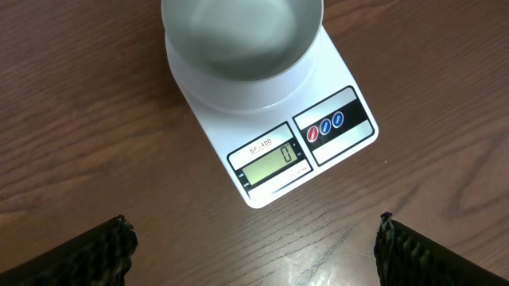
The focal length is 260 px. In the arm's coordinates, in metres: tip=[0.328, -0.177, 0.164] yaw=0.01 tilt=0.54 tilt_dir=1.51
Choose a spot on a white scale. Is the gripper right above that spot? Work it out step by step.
White scale: pixel (283, 135)
Going straight down, the gripper lands at: (248, 191)
Offset right in the picture ≈ 0.034 m
Offset up in the picture ≈ 0.055 m
Picture right, in the arm's axes = (cos(yaw), sin(yaw)) = (cos(0.01), sin(0.01)) = (1.000, 0.010)
Picture up, in the arm's axes = (-sin(yaw), cos(yaw)) = (-0.010, 1.000)
Move = offset right · picture right + offset up · picture up = 0.034 · (1.000, 0.010) + 0.055 · (-0.010, 1.000) = (0.033, 0.055) m
Goal = tip + move = (0.328, -0.177) + (0.033, 0.055) = (0.361, -0.122) m
Distance to move = √(0.033² + 0.055²) = 0.064 m
Lined up (within 0.02 m)? 0.064 ≥ 0.02, so no
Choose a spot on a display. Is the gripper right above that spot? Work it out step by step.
Display: pixel (280, 158)
Going straight down, the gripper lands at: (248, 191)
Offset right in the picture ≈ 0.030 m
Offset up in the picture ≈ 0.033 m
Picture right, in the arm's axes = (cos(yaw), sin(yaw)) = (cos(0.01), sin(0.01)) = (1.000, 0.010)
Picture up, in the arm's axes = (-sin(yaw), cos(yaw)) = (-0.010, 1.000)
Move = offset right · picture right + offset up · picture up = 0.030 · (1.000, 0.010) + 0.033 · (-0.010, 1.000) = (0.030, 0.033) m
Goal = tip + move = (0.328, -0.177) + (0.030, 0.033) = (0.358, -0.144) m
Distance to move = √(0.030² + 0.033²) = 0.045 m
Lined up (within 0.02 m)? 0.045 ≥ 0.02, so no
